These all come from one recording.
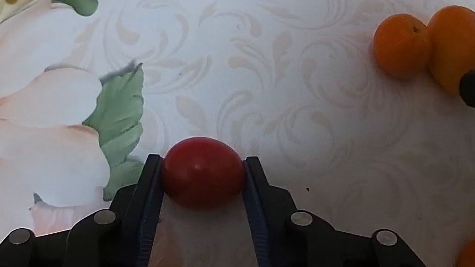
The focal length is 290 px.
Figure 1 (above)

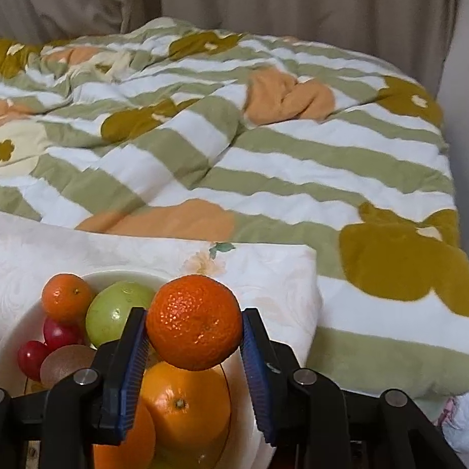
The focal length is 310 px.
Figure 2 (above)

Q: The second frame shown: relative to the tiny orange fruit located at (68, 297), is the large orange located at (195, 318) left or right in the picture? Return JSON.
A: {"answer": "right"}
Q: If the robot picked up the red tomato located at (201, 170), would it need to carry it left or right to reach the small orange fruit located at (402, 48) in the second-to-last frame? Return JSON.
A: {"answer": "right"}
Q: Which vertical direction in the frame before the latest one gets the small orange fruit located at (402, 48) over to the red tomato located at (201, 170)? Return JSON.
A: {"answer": "down"}
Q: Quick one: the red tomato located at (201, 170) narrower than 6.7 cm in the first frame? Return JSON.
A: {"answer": true}
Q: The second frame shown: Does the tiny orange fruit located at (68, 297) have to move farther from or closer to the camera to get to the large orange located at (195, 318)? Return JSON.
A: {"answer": "closer"}
